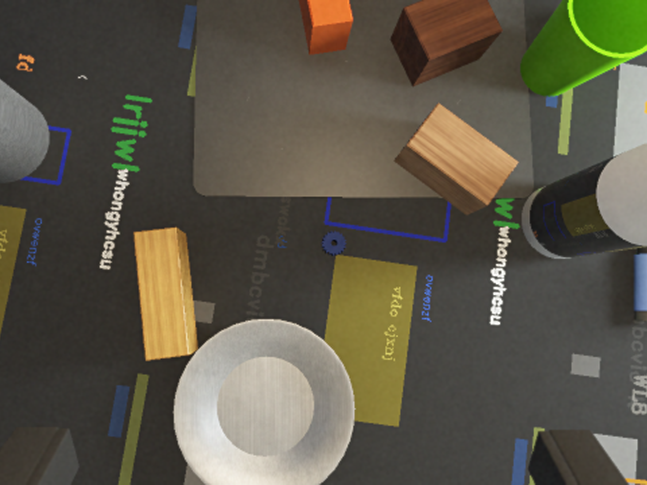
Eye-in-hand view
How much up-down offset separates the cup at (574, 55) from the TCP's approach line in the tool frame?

Nudge it 4.8 centimetres up.

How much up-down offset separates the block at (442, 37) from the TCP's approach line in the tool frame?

Nudge it 5.9 centimetres up.

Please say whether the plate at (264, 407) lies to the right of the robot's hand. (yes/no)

no

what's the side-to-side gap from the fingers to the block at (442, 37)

Something like 10.9 centimetres right.

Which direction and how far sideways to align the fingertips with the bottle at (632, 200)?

Should be 20.3 centimetres right.

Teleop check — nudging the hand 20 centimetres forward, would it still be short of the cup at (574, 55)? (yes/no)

yes

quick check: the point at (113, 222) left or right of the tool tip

Left, as far as I can tell.

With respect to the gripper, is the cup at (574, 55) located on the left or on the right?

It's right for the cup at (574, 55).

